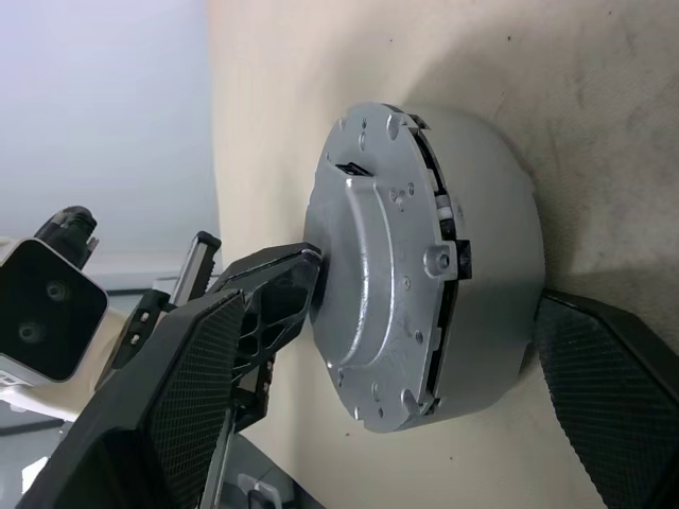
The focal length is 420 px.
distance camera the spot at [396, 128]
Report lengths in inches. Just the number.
3.7

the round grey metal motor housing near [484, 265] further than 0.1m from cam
no

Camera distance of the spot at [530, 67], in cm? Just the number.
9.8

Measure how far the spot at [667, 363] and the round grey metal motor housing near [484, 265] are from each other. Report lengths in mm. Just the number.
32

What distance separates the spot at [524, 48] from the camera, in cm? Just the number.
9.9

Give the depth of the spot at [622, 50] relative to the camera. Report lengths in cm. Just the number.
7.9

